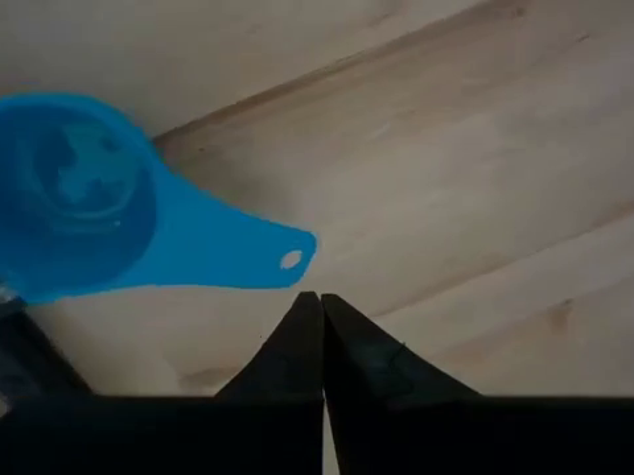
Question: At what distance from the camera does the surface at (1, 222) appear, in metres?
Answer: 0.149 metres

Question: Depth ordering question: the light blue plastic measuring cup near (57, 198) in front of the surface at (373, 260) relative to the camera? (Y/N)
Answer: Y

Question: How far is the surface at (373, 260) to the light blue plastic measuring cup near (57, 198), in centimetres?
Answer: 15.2 centimetres

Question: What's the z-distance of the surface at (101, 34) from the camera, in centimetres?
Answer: 15.3 centimetres

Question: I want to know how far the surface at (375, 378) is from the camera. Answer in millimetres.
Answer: 65 millimetres

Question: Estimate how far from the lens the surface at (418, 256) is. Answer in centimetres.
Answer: 23.6 centimetres

